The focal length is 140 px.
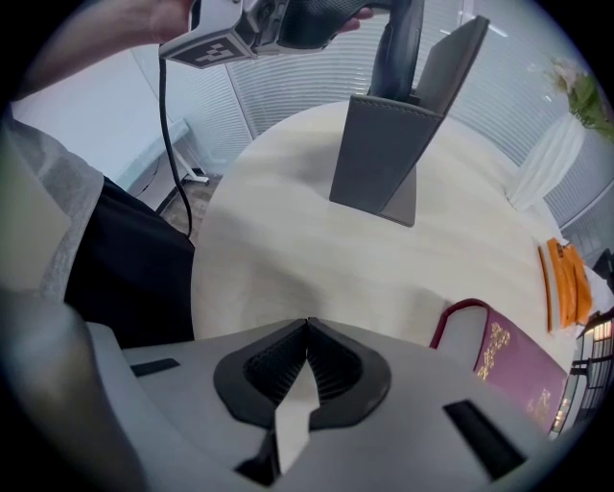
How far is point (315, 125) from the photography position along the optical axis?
259mm

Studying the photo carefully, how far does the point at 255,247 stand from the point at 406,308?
5.76 inches

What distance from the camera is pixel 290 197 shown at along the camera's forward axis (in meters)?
0.165

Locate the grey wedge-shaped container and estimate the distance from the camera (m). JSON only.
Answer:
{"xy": [380, 159], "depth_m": 0.089}

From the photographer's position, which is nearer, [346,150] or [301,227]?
[346,150]

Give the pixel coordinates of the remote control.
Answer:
[401,53]

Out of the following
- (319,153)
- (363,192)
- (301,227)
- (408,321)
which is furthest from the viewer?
(319,153)

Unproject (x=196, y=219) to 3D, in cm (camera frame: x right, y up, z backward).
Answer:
(-103.6, 25.8, -114.9)

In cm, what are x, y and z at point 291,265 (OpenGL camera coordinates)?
(-1.5, -1.6, -12.8)

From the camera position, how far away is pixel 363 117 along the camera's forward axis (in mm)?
69

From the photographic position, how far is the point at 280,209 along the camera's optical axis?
15.9 centimetres

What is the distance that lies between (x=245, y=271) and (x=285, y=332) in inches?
2.85

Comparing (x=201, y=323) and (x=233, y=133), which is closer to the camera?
(x=201, y=323)

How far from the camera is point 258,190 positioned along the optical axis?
0.179m

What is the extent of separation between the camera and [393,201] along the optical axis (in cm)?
14.1

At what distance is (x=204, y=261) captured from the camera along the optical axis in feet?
0.468

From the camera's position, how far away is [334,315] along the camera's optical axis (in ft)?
0.345

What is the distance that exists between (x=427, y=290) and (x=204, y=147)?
183.1cm

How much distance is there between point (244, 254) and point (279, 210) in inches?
2.38
